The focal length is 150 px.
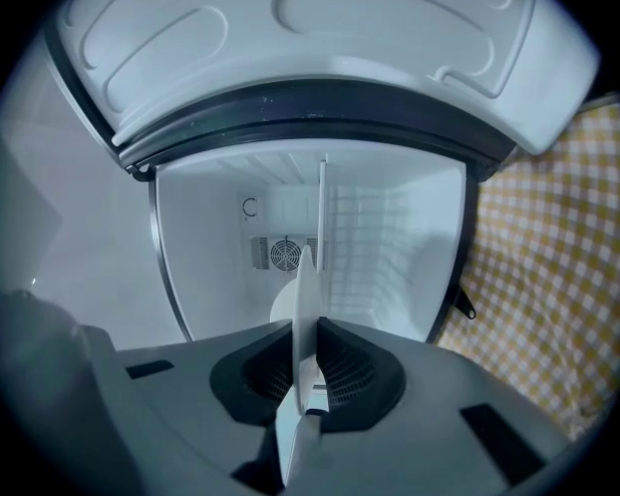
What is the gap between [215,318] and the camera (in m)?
0.293

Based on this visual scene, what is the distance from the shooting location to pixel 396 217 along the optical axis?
0.296m

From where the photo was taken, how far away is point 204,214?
0.835 feet

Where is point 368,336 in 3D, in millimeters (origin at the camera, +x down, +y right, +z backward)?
(48, 32, -74)

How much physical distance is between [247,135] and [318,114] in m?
0.069

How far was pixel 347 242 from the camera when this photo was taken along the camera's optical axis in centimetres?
36.4

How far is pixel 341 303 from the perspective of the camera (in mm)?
409

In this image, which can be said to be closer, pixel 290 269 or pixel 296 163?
pixel 296 163

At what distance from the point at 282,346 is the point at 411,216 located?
0.281 m

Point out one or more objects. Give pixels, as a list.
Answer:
- plate [307, 311]

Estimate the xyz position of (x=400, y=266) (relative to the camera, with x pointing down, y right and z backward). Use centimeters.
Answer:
(3.8, 18.5, -28.2)

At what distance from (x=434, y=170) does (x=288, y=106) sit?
7.39 inches

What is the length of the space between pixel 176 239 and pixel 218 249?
10.9 centimetres

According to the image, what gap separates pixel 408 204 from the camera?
0.248 metres

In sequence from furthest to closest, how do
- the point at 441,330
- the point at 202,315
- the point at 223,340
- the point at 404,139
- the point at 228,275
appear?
the point at 228,275
the point at 202,315
the point at 441,330
the point at 404,139
the point at 223,340

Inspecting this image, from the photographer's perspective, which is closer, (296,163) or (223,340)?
(223,340)

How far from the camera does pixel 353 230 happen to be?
35.5cm

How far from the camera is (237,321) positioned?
36.5 centimetres
